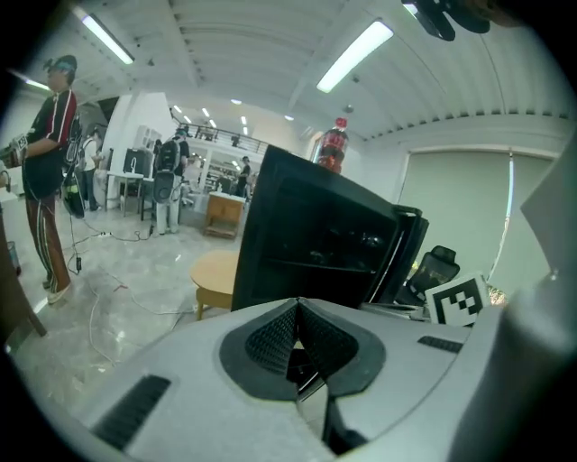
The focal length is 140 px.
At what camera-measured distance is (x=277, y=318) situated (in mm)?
78

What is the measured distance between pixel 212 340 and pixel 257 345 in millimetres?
23

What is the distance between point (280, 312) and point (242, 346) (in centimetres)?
3.7

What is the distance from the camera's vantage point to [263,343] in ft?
0.21

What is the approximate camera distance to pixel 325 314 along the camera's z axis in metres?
0.08

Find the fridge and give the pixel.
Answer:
[315, 238]

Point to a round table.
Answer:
(217, 270)

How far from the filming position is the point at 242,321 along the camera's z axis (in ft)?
0.23

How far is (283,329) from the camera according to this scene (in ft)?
0.27

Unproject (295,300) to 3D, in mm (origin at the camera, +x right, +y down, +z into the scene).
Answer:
(3, 52, 98)

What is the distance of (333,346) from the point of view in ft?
0.21

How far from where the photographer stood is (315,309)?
0.281ft

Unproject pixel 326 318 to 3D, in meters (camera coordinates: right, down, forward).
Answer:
(0.022, 0.052, 0.074)

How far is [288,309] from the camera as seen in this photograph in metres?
0.09

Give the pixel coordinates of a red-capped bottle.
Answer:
(332, 144)
